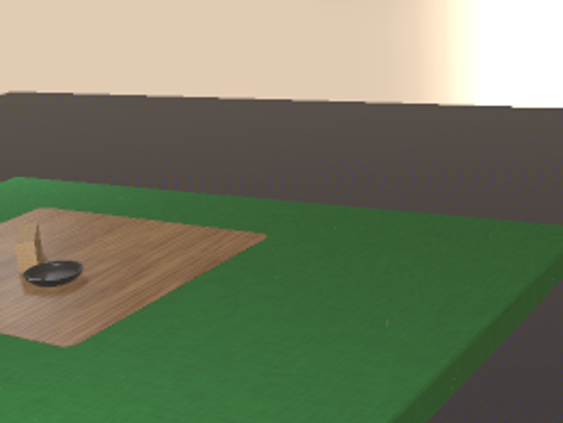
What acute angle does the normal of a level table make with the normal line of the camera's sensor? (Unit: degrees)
73°.
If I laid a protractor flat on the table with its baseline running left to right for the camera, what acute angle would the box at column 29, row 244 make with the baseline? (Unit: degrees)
81°.
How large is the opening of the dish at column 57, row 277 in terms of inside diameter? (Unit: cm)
5.3 centimetres.
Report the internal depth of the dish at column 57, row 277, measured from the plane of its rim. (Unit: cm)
0.7 centimetres.
